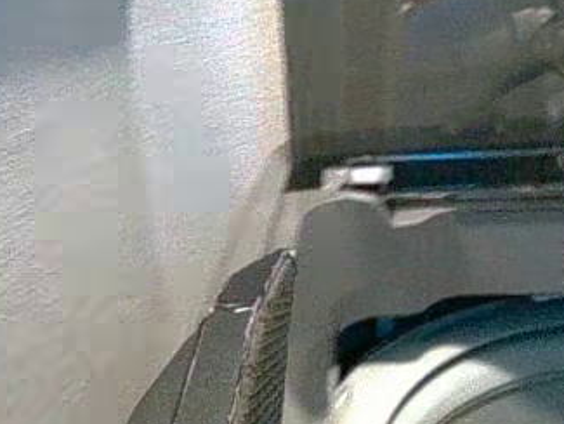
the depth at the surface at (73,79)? 53.5 centimeters.
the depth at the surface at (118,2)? 61.9 centimeters.
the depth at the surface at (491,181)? 47.5 centimeters.
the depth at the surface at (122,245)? 62.1 centimeters.
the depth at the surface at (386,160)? 48.2 centimeters.
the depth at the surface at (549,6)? 45.4 centimeters.
